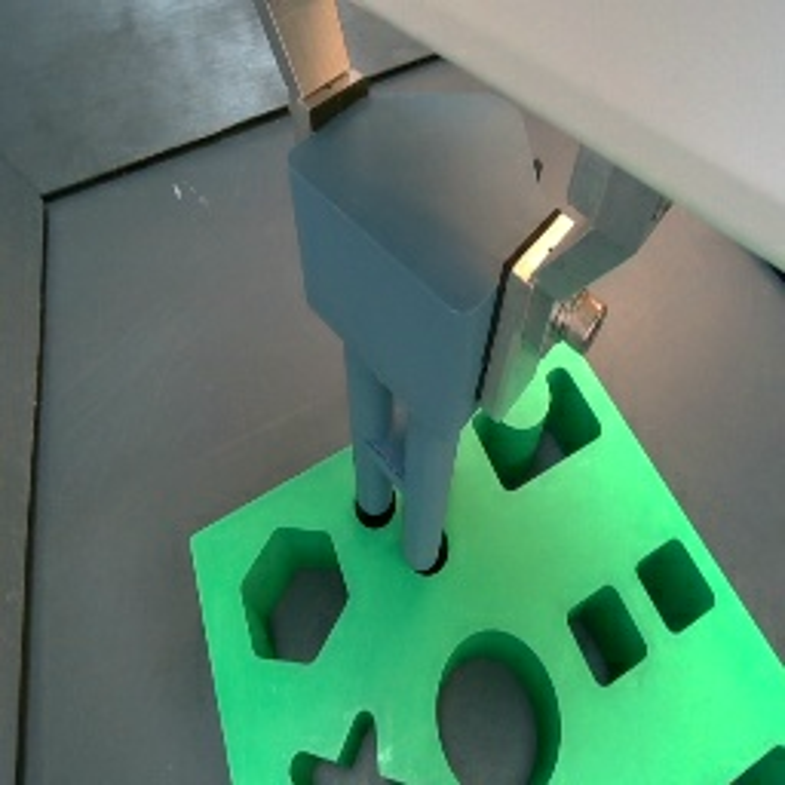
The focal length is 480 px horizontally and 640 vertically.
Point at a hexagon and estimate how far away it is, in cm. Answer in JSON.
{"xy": [295, 596], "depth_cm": 27.6}
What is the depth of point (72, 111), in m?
0.425
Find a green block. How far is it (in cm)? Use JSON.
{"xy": [679, 682], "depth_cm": 20.4}
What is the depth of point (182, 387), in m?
0.345
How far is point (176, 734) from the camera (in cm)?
25.3
